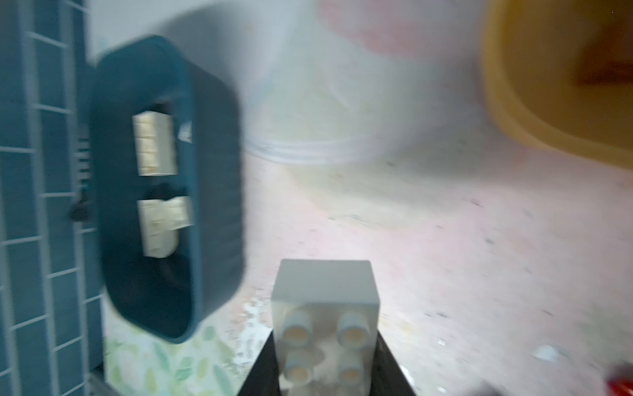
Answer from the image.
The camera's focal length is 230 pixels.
In this image, the depth of the spot at (165, 276) is roughly 28.0 centimeters.
The distance separating the spot at (311, 35) and the spot at (411, 167) is roughly 13.5 centimeters.
The z-distance from the camera to the spot at (462, 363) is 16.6 centimeters.
